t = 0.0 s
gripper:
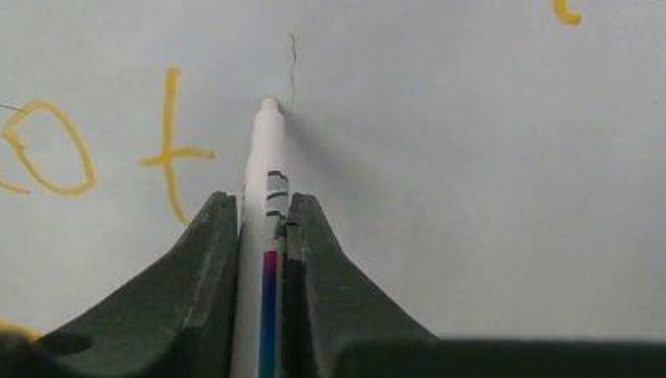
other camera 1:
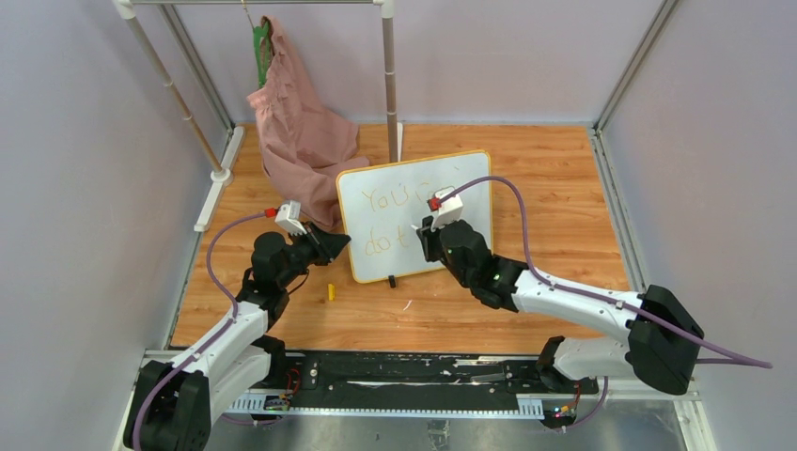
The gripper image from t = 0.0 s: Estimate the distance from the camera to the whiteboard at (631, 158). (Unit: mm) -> 195 millimetres
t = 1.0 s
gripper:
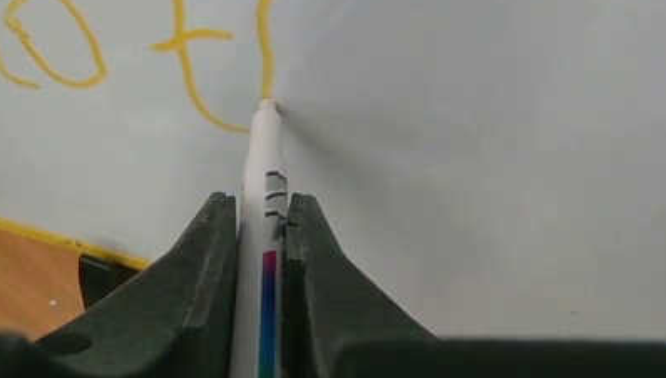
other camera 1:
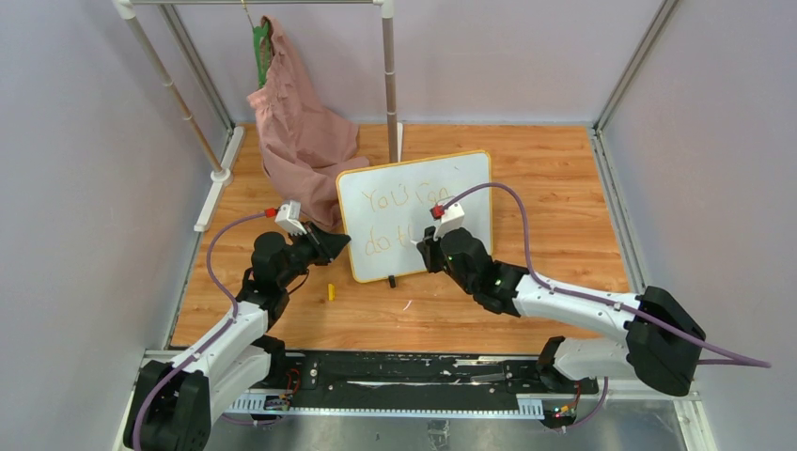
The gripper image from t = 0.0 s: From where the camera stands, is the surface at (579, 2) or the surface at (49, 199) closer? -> The surface at (579, 2)
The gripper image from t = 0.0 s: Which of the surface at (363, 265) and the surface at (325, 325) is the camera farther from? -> The surface at (363, 265)
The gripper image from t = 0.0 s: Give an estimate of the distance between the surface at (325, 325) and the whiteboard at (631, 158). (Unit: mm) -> 140 millimetres
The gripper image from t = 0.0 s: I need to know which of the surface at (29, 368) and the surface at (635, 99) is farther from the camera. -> The surface at (635, 99)
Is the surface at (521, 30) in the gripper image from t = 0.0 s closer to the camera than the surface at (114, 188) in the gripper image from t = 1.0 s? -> Yep
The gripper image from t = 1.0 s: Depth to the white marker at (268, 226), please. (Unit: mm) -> 138 millimetres
